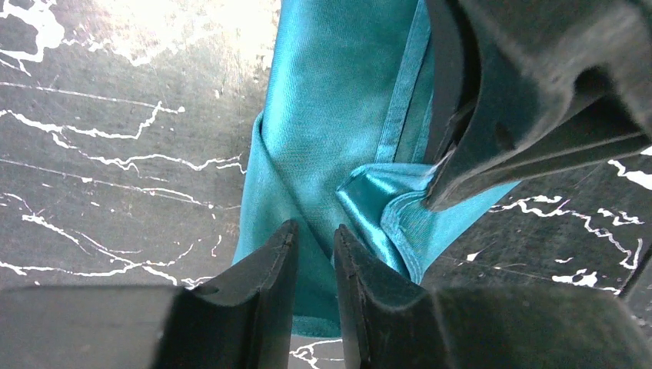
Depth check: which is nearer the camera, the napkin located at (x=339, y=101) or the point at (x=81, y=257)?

napkin located at (x=339, y=101)

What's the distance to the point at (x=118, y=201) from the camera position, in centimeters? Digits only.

16.1

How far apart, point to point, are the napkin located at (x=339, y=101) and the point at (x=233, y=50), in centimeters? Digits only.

5.0

